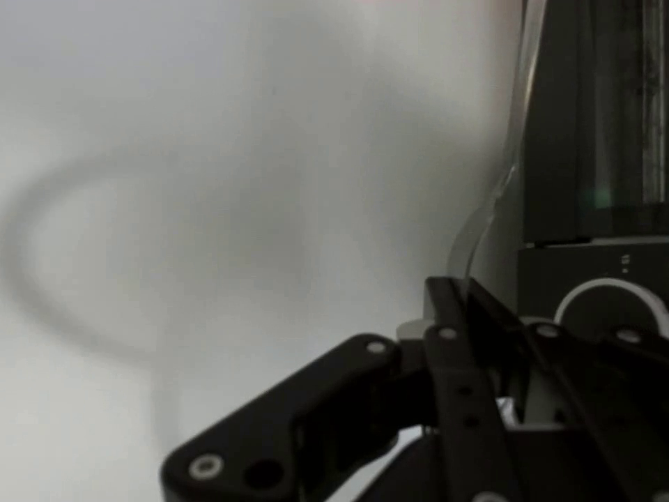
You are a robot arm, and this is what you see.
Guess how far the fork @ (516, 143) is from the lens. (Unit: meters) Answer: Close to 0.264 m.
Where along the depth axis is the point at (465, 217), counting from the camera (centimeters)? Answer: The point at (465, 217) sits about 25.3 cm away.
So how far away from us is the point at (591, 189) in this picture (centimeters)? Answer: It's 21.7 cm away.
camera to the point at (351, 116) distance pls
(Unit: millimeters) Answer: That's 216 mm.
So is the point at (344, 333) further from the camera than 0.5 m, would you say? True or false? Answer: False.
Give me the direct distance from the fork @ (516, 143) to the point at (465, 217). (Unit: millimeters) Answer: Around 51 mm, point to point.
